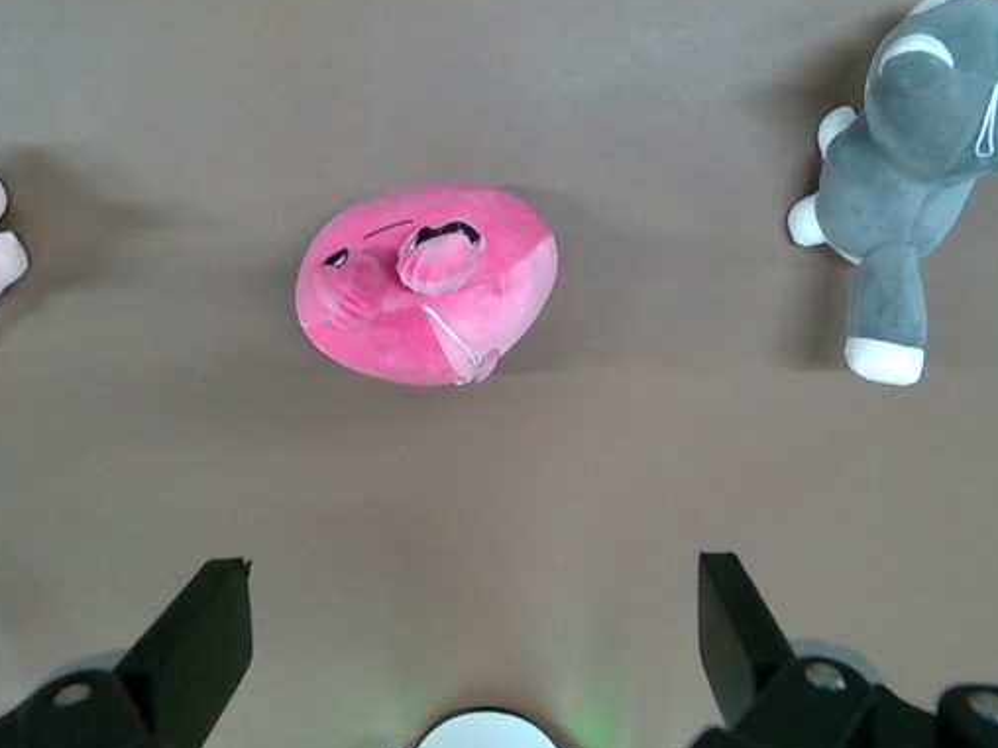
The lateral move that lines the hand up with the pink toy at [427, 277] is 4.3 centimeters left.
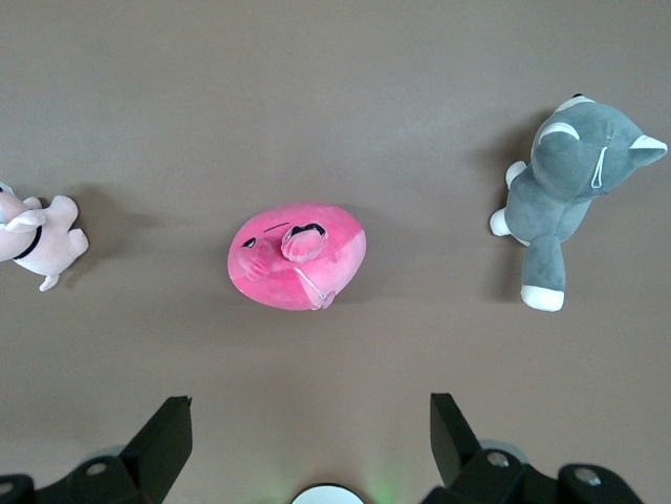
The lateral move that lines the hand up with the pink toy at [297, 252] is 3.1 centimeters left.
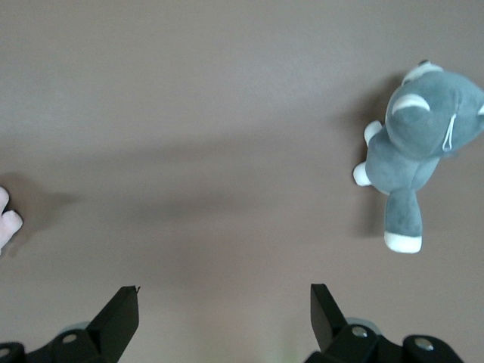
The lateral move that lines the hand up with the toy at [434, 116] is 24.5 centimeters right.
